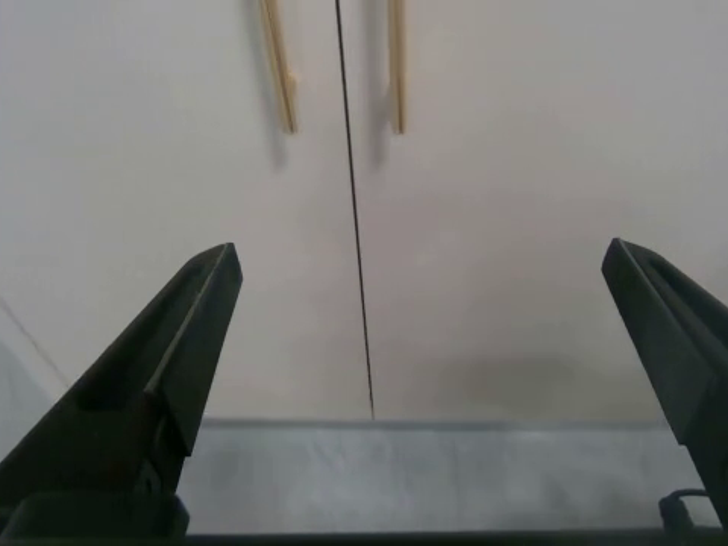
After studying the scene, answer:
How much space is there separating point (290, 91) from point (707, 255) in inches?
14.78

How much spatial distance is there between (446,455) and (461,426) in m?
0.051

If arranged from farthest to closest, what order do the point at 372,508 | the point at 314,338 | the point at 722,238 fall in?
the point at 372,508
the point at 314,338
the point at 722,238

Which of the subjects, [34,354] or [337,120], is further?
[34,354]

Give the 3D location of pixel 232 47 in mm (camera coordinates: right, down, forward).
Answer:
(-80, -138, 306)

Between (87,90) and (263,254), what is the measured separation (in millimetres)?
171

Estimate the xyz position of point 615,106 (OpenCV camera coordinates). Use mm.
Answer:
(170, -112, 324)

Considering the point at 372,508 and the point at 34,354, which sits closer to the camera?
the point at 34,354

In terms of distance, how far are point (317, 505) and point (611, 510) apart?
404 mm

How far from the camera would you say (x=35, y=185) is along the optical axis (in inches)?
15.10

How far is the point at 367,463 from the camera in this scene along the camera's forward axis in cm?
72.1

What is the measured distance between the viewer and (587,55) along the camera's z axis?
0.301 meters

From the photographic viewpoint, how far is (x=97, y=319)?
493 mm

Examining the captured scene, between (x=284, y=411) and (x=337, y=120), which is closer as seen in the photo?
(x=337, y=120)

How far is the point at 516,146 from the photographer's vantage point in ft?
1.139

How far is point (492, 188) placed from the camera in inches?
14.72

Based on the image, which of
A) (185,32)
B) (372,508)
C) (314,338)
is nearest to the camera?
(185,32)

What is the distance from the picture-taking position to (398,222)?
399mm

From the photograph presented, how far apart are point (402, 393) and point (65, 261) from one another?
1.221ft

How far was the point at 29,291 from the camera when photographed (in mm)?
467

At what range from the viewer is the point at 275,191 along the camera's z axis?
15.05 inches

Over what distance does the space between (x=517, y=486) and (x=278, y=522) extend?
1.106 ft

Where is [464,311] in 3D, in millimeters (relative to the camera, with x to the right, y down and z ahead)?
(98, 37, 475)
